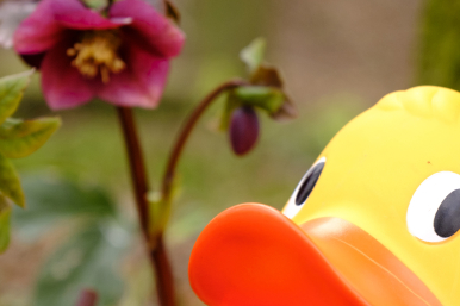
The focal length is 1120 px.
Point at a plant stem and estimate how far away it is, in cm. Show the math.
Location: (187, 135)
Edge pixels: (162, 200), (232, 79)
Size in pixels = sqrt((232 - 162)**2 + (200 - 79)**2) = 140 px
Physical size ~ 5.5 cm
Depth = focal length * physical size / size in pixels = 1120 * 5.5 / 140 = 44.0 cm
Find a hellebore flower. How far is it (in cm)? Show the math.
Location: (99, 51)
Edge pixels: (13, 42), (178, 54)
Size in pixels = sqrt((178 - 13)**2 + (54 - 42)**2) = 165 px
Physical size ~ 6.0 cm
Depth = focal length * physical size / size in pixels = 1120 * 6.0 / 165 = 40.7 cm
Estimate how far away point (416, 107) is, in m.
0.394
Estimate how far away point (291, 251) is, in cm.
35.0
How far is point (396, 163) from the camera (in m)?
0.379
